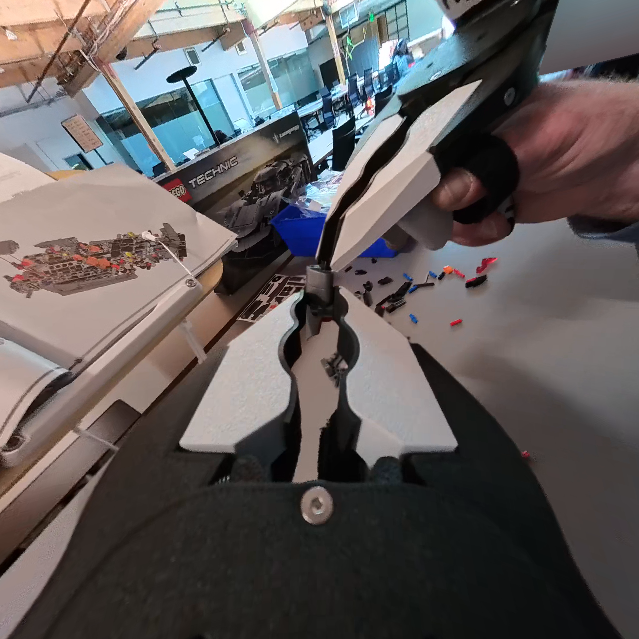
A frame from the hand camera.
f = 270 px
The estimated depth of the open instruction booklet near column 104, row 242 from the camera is 0.303 m.
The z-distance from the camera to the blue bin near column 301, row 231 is 0.590 m.
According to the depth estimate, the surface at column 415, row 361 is 0.087 m from the camera.
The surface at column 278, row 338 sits 0.097 m from the camera.
